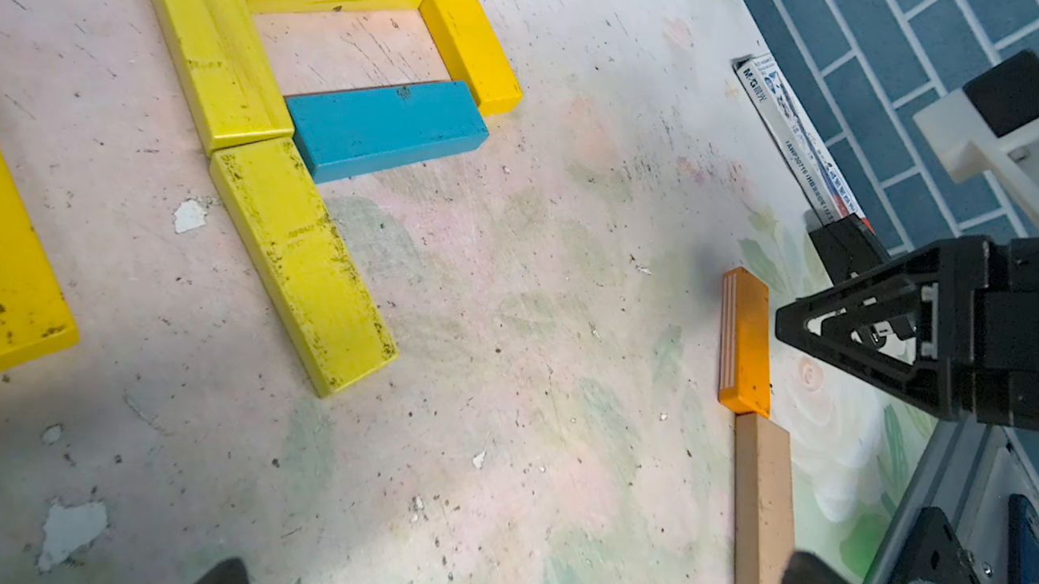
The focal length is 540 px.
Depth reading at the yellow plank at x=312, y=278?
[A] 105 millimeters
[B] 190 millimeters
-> [B]
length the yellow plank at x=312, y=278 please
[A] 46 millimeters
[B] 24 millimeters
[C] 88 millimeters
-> [C]
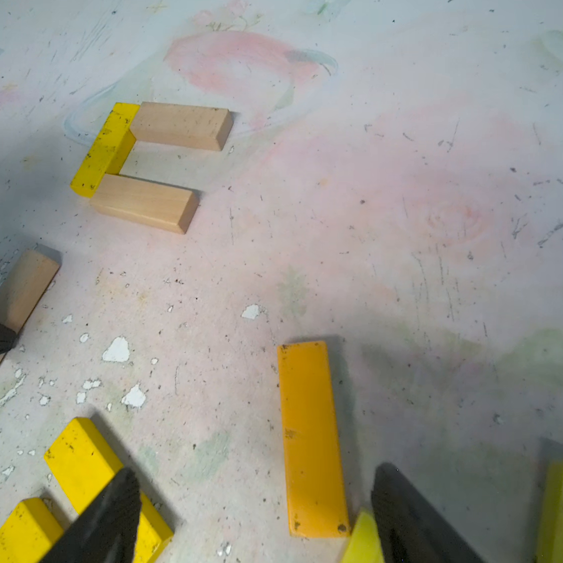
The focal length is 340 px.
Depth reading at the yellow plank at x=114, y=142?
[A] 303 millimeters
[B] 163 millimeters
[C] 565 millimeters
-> [A]
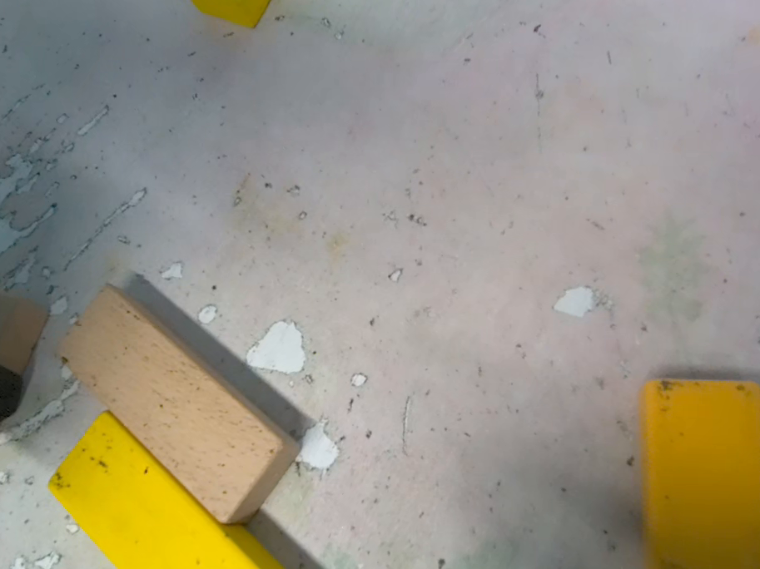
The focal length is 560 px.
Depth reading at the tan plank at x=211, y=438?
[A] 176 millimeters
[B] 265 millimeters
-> [A]
